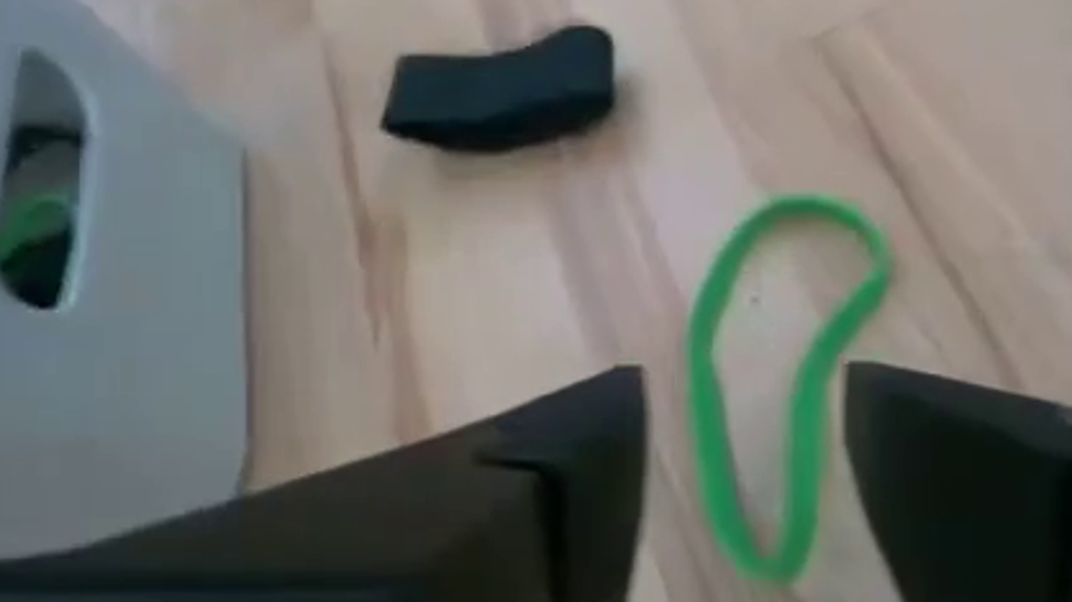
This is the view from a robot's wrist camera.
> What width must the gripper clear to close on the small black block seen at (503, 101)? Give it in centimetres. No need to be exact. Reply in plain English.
Probably around 2 centimetres.
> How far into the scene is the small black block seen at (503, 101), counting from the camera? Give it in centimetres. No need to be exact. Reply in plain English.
Looks like 19 centimetres.
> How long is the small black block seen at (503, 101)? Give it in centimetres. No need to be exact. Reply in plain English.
Roughly 6 centimetres.
